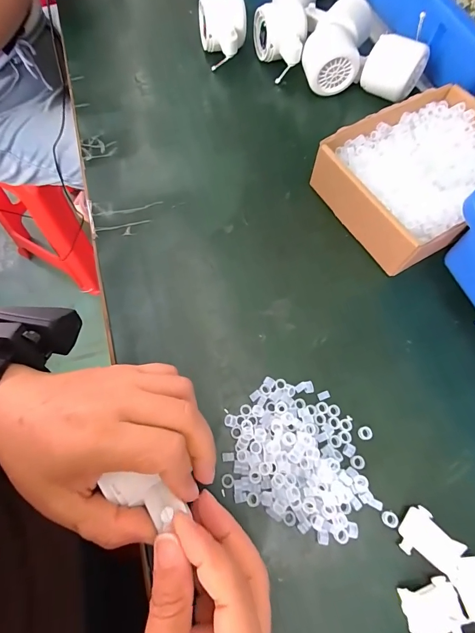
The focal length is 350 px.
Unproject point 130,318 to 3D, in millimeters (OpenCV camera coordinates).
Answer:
(-92, 0, 293)

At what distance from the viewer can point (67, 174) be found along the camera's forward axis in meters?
0.609

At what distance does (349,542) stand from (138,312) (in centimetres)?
22.6

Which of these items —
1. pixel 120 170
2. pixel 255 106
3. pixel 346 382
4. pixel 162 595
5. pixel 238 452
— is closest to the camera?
pixel 162 595

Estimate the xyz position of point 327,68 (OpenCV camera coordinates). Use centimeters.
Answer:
(10.1, -28.2, 37.5)

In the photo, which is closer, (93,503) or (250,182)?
(93,503)

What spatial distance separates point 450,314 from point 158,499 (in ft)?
0.905

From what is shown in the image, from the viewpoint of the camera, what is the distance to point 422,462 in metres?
0.273

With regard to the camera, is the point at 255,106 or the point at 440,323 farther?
the point at 255,106

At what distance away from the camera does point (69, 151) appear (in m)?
0.573

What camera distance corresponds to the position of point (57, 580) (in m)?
0.289

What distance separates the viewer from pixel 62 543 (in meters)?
0.300

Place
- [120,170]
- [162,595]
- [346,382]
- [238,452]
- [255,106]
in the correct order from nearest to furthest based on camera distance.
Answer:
[162,595], [238,452], [346,382], [120,170], [255,106]

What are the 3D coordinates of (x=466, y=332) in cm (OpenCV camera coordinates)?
(19.2, 1.1, 31.0)

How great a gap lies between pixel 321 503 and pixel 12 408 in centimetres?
21.0

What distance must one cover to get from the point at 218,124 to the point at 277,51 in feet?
0.387

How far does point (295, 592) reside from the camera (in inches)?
9.63

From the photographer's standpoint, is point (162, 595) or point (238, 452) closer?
point (162, 595)

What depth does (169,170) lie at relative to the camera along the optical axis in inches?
14.41

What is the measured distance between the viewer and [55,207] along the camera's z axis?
0.781 meters

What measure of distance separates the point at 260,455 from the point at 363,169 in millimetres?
266

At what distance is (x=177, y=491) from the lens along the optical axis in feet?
0.660

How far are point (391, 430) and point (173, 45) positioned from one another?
529 millimetres
